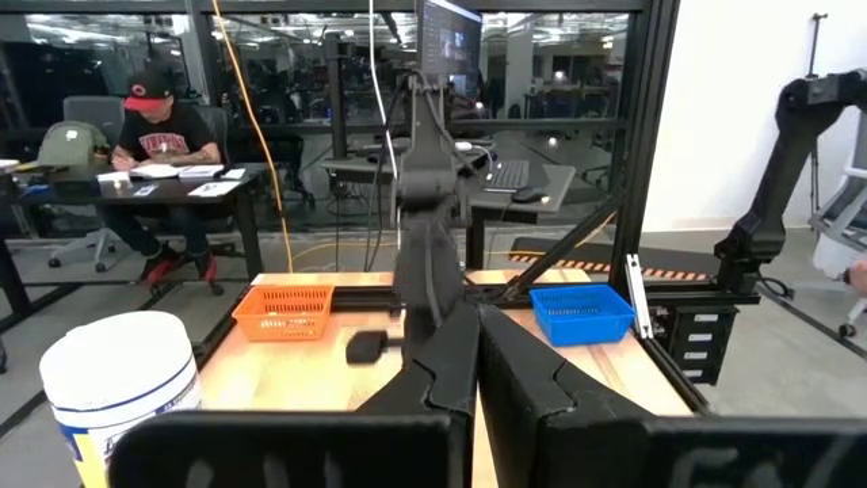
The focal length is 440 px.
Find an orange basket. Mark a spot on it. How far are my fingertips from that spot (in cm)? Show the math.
Where the fingertips would meet: at (477, 325), depth ≈ 11.0 cm
Orange basket: at (281, 312), depth ≈ 81.2 cm
Ahead = object depth - fingertip depth = 81.2 - 11.0 = 70.2 cm
Right of the fingertips ≈ -30.0 cm
Down from the fingertips ≈ 9.9 cm
Total distance = √(ahead² + right² + down²) = √(70.2² + (-30.0)² + 9.9²) = 77.0 cm
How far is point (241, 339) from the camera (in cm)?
73.6
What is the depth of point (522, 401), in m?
0.067
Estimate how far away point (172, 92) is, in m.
2.236
